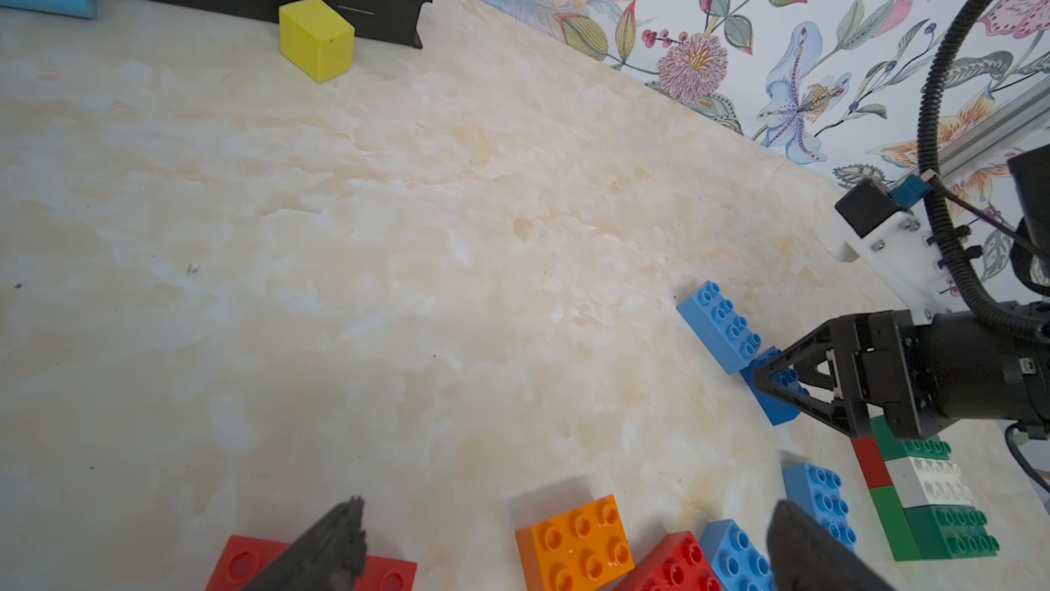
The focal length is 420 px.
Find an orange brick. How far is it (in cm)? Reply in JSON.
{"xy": [575, 552], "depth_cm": 18.6}
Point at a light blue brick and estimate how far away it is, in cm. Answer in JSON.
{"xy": [810, 484], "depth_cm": 27.5}
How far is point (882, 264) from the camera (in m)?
0.245
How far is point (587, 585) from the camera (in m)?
0.181
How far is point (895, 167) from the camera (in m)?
0.683
